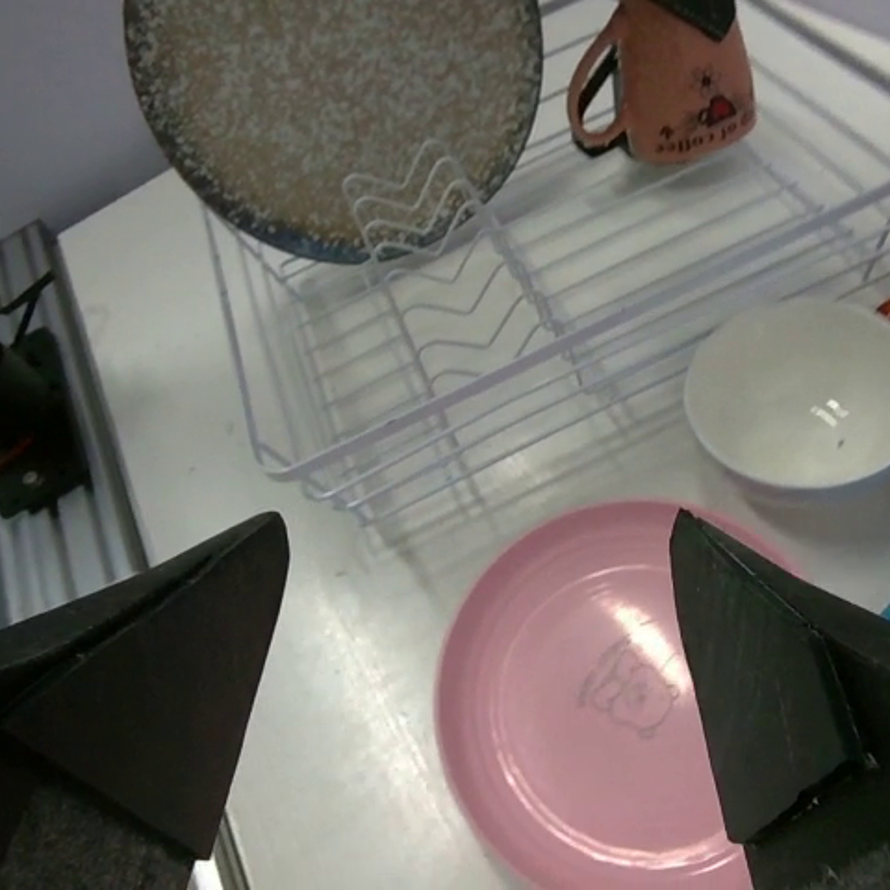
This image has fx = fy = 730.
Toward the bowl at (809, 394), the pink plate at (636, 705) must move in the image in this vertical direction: up.
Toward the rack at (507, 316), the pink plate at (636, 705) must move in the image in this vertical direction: up.
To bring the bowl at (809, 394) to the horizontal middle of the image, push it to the left.
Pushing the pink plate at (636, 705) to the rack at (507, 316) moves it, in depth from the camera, farther
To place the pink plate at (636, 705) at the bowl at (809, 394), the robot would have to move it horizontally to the right in the image.
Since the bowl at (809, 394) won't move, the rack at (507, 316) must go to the right in the image to meet it.
